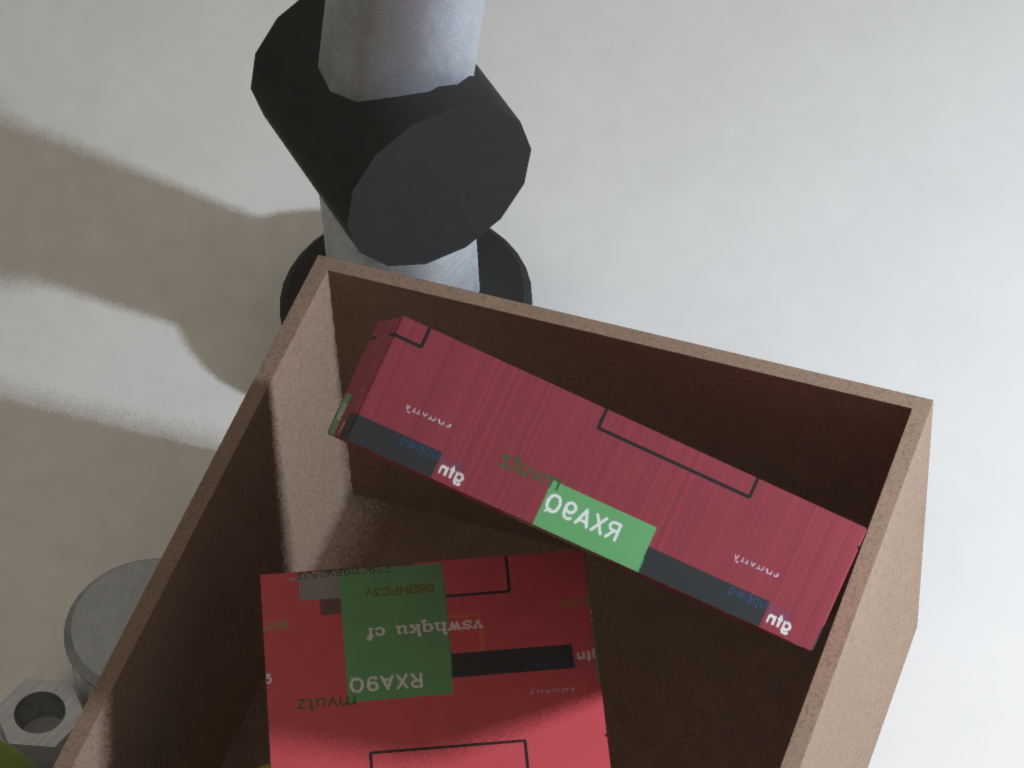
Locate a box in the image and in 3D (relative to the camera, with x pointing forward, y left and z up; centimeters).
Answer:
[597, 480], at (152.2, -3.5, -3.9)

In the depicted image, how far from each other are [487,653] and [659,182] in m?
0.471

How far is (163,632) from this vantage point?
1655 mm

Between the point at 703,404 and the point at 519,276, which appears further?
the point at 519,276

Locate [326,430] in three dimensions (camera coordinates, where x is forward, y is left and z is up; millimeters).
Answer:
(1820, 90, -23)

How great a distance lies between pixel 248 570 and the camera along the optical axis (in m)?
1.752

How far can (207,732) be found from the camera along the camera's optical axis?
1.750m

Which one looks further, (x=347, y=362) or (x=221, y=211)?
(x=221, y=211)

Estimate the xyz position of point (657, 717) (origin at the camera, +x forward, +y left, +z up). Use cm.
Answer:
(179.1, -7.0, -16.0)

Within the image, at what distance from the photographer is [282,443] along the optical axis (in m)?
1.757

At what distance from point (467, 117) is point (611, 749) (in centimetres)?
30.8

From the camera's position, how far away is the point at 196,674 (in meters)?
1.714

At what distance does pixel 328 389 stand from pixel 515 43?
1.193 feet

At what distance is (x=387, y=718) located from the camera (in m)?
1.604

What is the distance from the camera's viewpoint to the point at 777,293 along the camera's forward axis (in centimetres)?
197.0

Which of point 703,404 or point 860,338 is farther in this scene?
point 860,338

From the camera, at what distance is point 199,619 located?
1.699m

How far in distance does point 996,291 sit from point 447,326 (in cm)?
35.0
